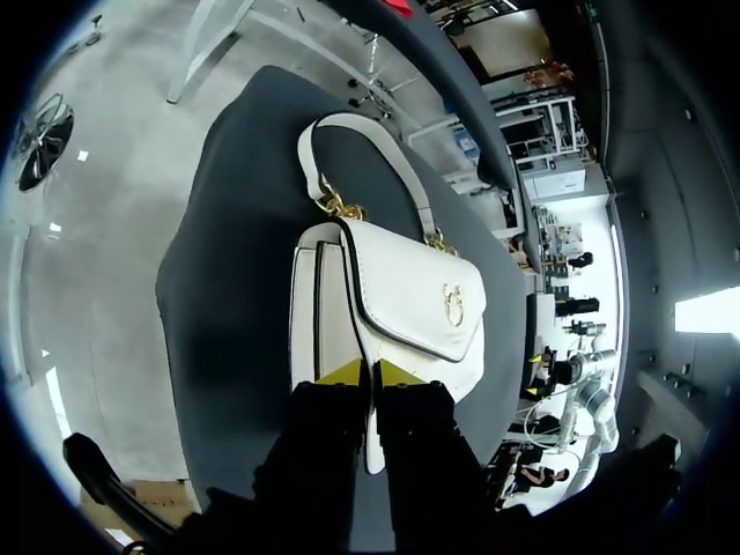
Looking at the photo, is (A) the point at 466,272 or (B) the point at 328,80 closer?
(A) the point at 466,272

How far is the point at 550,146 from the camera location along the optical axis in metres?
2.988

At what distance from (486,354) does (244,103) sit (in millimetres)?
527

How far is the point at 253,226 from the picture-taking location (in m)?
0.132

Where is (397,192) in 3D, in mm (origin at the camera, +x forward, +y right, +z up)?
(243, 29, 85)

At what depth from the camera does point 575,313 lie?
11.149 feet

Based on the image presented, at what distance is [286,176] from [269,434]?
6.72 inches

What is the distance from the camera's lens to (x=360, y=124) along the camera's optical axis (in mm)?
196

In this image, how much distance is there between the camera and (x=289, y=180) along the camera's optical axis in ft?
0.497

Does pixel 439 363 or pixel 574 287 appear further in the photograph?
pixel 574 287

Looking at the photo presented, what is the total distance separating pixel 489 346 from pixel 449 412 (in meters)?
0.455

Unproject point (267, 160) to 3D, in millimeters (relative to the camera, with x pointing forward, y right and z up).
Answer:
(139, -67, 76)

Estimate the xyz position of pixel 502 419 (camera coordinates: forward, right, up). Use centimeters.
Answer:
(60.9, 43.2, -47.0)

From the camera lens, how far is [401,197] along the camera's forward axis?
0.816ft

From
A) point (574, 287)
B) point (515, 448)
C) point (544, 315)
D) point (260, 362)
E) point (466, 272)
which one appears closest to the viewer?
point (260, 362)

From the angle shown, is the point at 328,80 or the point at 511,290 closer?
the point at 511,290

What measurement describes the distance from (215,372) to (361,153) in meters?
0.209

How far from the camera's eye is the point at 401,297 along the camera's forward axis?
0.126 meters

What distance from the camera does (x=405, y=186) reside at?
0.821 ft

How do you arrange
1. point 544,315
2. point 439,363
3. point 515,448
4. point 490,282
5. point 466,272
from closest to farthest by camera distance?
point 439,363
point 466,272
point 490,282
point 544,315
point 515,448

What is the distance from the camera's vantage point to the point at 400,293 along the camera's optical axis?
4.97 inches

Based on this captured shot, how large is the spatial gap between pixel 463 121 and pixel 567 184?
4.969 m

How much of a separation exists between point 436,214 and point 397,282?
21.1 centimetres
